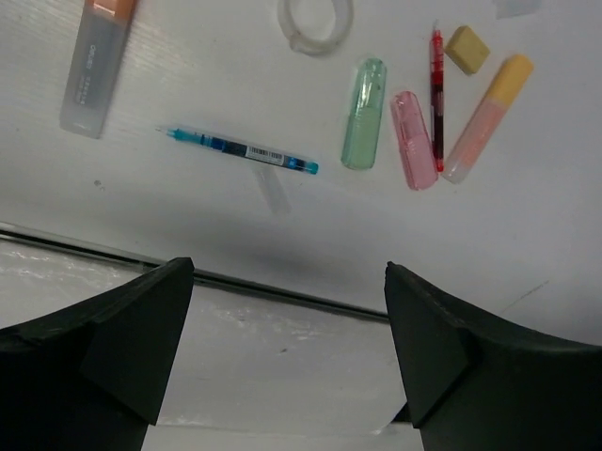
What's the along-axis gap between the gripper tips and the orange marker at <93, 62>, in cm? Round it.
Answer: 15 cm
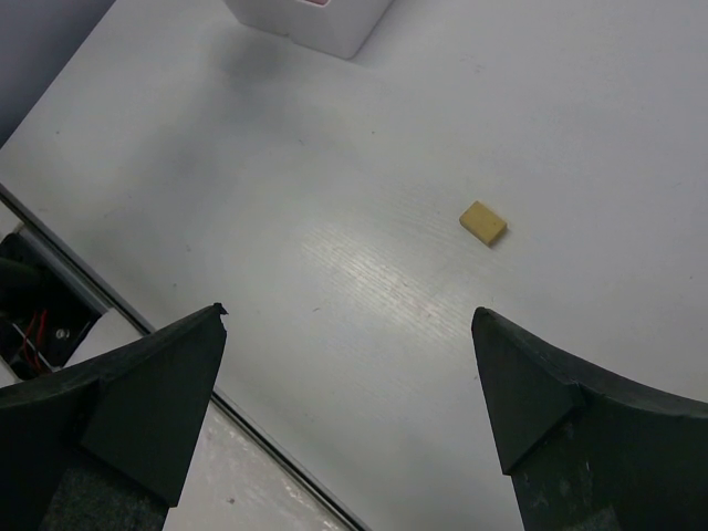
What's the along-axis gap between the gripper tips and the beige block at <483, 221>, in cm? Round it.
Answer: 17 cm
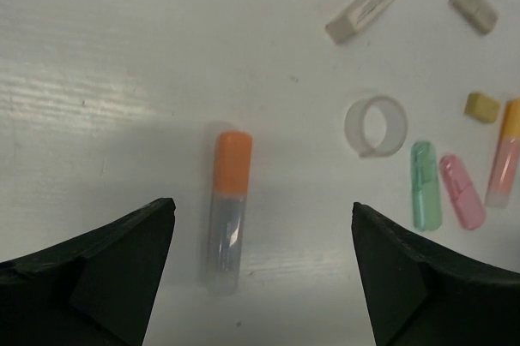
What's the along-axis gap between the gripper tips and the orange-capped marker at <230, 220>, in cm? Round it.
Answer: 5 cm
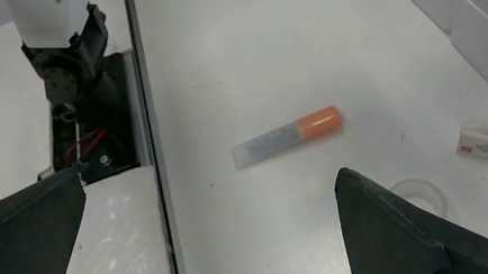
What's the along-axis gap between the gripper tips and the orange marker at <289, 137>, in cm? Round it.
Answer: 20 cm
